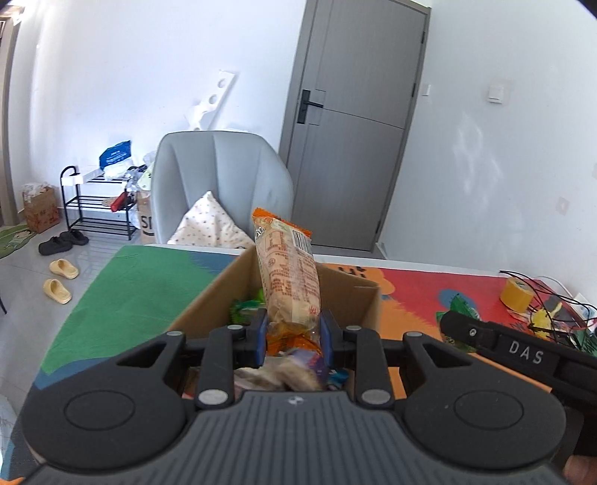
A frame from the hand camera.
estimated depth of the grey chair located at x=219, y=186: 86 centimetres.
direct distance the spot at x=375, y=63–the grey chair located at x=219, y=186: 145 centimetres.
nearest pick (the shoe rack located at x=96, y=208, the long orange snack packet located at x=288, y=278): The long orange snack packet.
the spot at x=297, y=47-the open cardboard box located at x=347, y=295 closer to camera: The open cardboard box located at x=347, y=295.
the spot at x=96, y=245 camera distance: 162 centimetres.
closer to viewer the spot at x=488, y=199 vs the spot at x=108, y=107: The spot at x=488, y=199.
